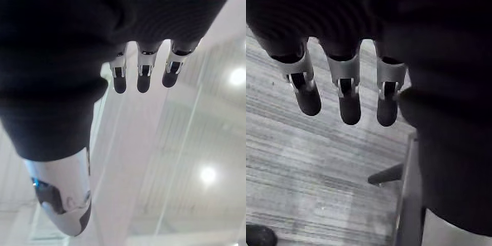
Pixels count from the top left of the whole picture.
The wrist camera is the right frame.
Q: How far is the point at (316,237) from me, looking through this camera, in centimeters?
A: 60.5 cm
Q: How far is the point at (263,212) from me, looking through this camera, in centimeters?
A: 57.8 cm
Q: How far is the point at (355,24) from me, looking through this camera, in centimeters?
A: 8.0 cm
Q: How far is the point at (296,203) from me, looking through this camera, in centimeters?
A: 60.5 cm
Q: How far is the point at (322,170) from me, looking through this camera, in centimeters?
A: 64.1 cm
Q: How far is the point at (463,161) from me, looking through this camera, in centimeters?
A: 5.3 cm
